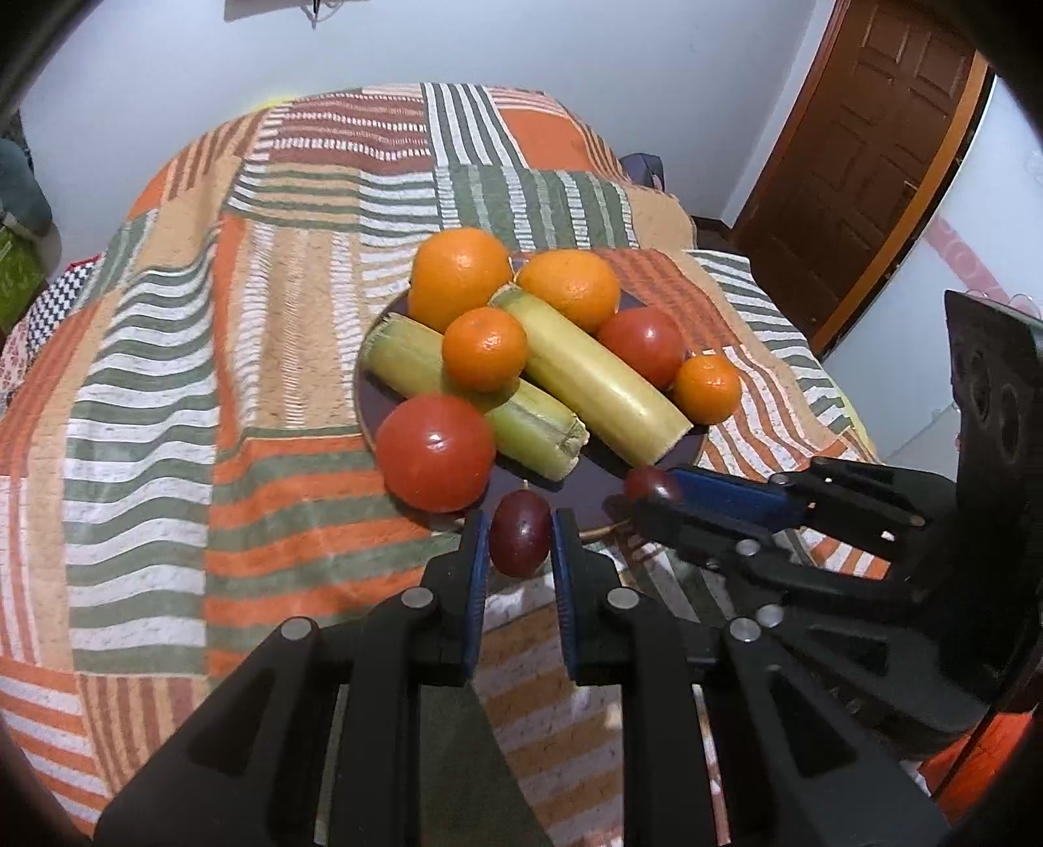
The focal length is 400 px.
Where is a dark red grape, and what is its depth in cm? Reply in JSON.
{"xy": [520, 545], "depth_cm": 11.0}
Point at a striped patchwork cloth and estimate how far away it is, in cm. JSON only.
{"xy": [196, 404], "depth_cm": 17.5}
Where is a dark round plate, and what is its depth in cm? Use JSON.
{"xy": [581, 492], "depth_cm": 17.7}
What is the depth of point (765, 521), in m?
0.12
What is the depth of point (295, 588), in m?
0.14
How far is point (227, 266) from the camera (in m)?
0.19
